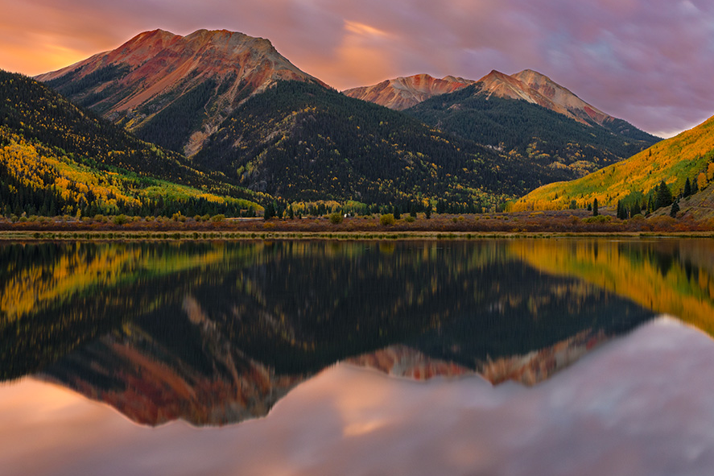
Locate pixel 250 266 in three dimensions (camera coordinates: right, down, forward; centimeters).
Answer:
(-1084, 284, 6927)

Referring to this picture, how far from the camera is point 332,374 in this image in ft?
79.5

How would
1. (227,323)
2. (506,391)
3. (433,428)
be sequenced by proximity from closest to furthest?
(433,428) < (506,391) < (227,323)

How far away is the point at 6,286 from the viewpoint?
160 feet

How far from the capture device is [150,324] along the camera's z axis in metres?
33.7

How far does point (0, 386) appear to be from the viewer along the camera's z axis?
72.8ft

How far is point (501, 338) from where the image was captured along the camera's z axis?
103 feet

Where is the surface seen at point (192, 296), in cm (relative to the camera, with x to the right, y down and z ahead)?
(-1069, 375, 4439)

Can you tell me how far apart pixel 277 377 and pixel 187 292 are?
24.7m

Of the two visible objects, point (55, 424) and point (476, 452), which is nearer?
point (476, 452)

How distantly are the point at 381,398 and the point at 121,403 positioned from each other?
7723mm

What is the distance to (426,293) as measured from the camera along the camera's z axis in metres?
47.8

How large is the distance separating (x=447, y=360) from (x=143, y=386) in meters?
11.6

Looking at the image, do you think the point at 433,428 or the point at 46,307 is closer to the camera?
the point at 433,428

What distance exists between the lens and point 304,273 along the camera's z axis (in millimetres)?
62562

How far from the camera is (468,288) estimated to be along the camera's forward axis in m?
50.9

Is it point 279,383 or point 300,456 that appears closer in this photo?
point 300,456

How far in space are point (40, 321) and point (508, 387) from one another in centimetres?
2416

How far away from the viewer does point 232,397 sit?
20867 mm

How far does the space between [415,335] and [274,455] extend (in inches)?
691

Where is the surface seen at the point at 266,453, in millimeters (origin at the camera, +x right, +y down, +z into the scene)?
(-2011, 4814, 15475)

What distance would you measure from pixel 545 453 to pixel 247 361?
13.8 metres

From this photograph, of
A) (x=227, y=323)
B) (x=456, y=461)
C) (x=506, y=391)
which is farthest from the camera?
(x=227, y=323)
